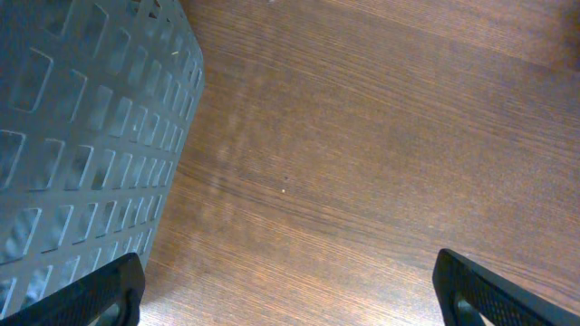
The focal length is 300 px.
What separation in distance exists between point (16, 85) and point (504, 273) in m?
0.442

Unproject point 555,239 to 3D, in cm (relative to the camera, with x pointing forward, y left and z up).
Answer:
(33.0, -29.8, -8.6)

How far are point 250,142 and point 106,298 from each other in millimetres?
292

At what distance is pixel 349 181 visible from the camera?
1.147 ft

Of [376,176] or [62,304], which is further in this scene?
[376,176]

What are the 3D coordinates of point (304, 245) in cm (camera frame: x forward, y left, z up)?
(34.4, -1.5, -9.6)

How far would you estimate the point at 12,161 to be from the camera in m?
0.135

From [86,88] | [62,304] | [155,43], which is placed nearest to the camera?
[62,304]

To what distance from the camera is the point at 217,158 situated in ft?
1.185

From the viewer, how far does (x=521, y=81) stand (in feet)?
1.153

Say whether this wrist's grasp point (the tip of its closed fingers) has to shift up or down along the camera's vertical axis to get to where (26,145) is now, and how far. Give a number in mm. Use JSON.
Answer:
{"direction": "up", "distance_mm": 43}

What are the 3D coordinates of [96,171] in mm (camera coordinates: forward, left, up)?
(200, 134, -5)

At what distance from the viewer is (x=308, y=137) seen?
35.8 cm

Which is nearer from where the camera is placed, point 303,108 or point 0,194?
point 0,194

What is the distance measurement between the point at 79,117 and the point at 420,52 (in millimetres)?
359

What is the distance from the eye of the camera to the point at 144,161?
270 millimetres

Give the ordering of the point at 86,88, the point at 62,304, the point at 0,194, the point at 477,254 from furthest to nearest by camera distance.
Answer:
the point at 477,254 → the point at 86,88 → the point at 0,194 → the point at 62,304

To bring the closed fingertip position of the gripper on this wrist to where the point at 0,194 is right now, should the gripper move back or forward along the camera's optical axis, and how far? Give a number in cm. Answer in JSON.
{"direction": "forward", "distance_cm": 3.9}

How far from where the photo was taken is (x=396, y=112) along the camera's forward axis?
1.166 ft

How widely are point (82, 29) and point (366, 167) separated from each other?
0.290 meters

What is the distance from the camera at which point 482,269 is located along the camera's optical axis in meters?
0.081

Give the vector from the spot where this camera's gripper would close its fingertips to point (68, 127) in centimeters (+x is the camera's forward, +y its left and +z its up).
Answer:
(6.7, 12.4, 5.4)

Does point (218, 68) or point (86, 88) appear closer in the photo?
point (86, 88)

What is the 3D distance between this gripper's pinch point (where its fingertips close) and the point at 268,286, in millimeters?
270

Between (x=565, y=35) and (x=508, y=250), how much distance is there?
0.883 ft

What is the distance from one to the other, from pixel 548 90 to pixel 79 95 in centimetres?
46.8

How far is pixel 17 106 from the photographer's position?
5.12 inches
